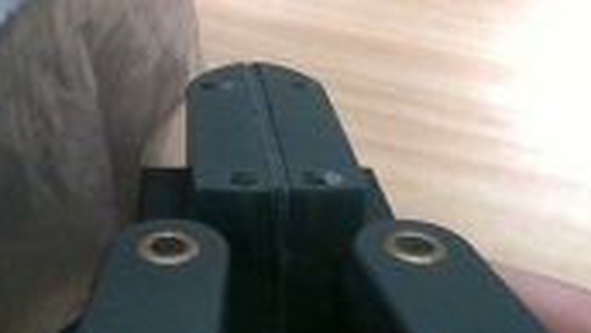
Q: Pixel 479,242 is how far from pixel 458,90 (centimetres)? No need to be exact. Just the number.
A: 6
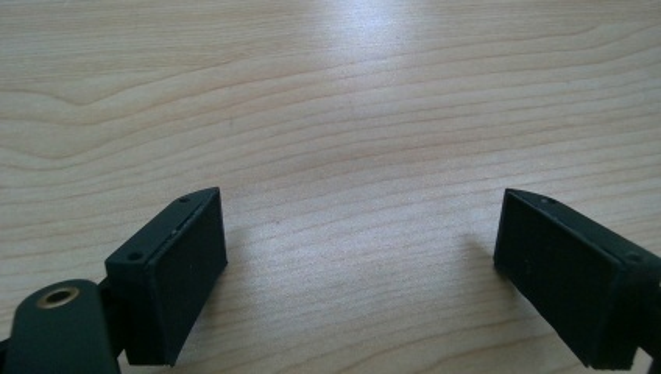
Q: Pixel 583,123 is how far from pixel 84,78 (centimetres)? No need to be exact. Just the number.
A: 20
